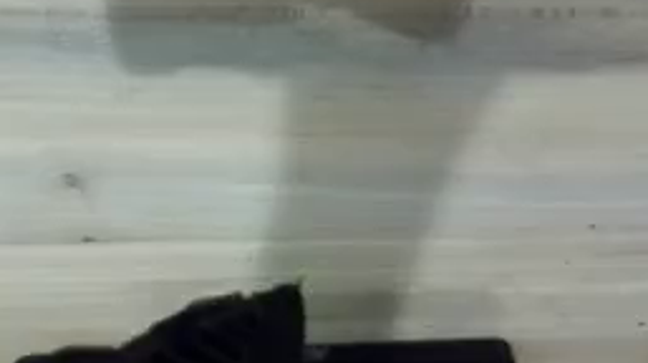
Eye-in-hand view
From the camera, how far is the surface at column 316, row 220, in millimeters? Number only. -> 320
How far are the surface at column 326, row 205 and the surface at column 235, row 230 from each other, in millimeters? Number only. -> 33
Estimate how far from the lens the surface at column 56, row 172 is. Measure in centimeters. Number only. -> 29.5
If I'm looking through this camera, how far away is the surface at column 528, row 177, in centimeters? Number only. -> 31.5
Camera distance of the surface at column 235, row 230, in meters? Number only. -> 0.319
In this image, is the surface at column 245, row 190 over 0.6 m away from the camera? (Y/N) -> N.
